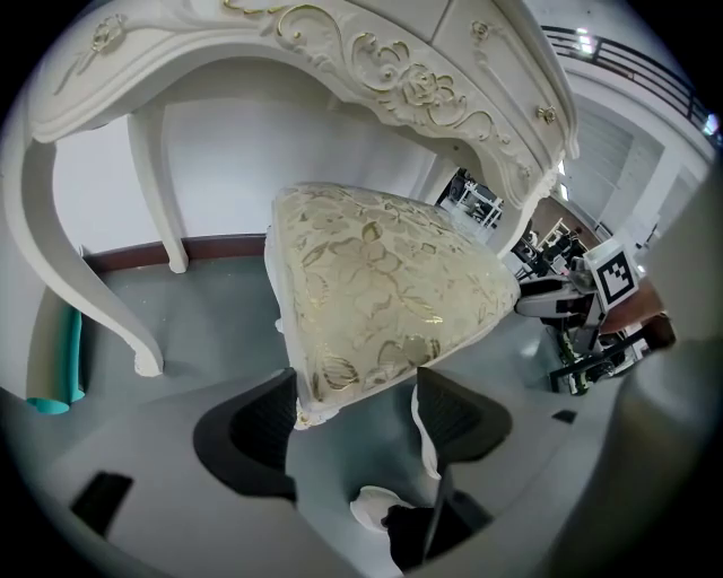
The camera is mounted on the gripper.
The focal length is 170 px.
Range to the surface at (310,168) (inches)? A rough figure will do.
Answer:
Around 19 inches
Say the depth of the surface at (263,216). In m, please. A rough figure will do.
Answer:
Around 0.54 metres
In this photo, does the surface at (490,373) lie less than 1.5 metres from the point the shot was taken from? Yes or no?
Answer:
Yes
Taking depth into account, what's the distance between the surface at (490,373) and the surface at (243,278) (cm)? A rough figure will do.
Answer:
Around 110 centimetres
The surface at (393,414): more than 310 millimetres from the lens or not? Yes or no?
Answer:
Yes
